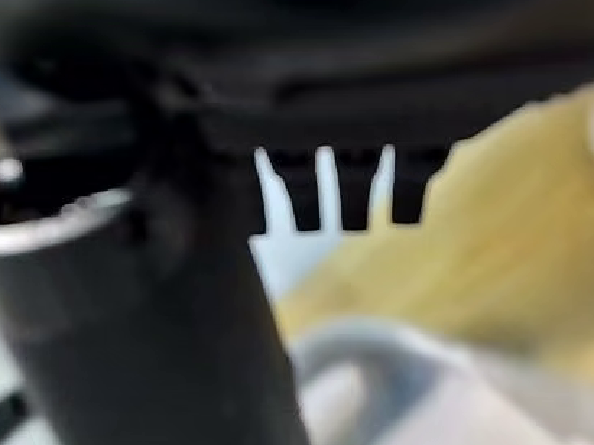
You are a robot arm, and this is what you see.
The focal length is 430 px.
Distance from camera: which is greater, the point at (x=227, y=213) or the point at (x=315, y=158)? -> The point at (x=315, y=158) is farther.
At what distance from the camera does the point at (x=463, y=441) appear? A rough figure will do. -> About 141 millimeters from the camera.
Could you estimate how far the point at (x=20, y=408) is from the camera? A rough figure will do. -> The depth is 287 millimeters.
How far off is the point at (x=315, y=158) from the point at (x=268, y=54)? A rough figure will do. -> Roughly 54 millimeters.
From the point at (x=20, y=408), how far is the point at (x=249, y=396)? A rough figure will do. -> The distance is about 289 millimeters.
